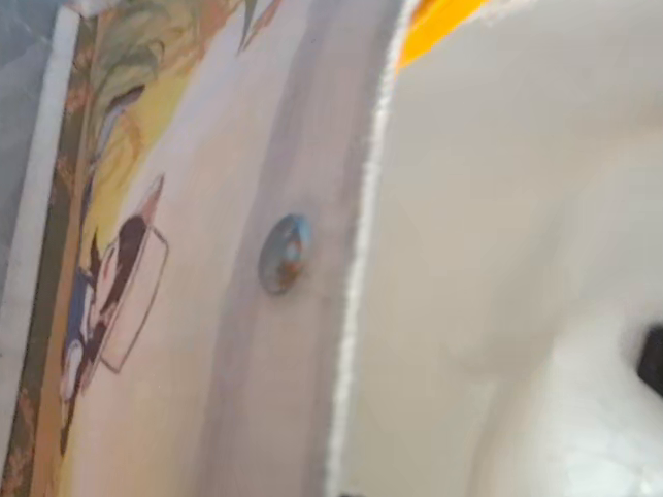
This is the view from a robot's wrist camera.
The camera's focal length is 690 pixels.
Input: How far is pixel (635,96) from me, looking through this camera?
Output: 250 millimetres
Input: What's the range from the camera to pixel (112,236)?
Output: 186 millimetres
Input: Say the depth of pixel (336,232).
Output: 112 millimetres
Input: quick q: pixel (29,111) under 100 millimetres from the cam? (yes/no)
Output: no
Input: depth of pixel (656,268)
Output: 252 millimetres
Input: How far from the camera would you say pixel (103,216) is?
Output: 202 millimetres
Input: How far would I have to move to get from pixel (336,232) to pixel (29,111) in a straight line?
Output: 244 millimetres
